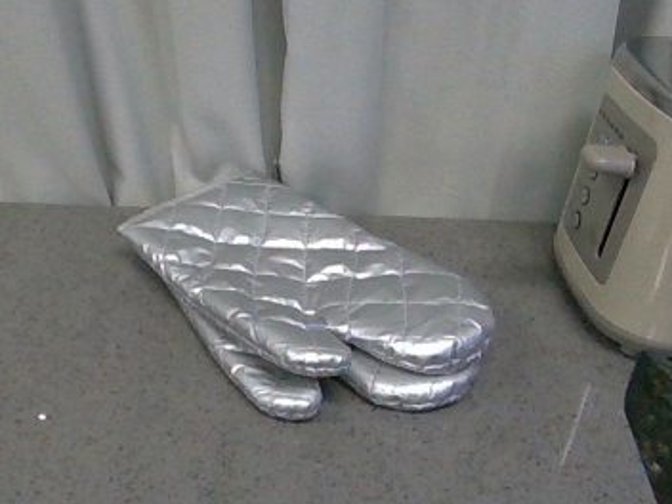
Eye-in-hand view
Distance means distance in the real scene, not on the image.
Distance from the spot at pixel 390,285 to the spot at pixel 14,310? about 27.4 cm
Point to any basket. no basket in view
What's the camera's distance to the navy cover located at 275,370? no navy cover in this image
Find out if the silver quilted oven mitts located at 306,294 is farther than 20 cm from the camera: yes
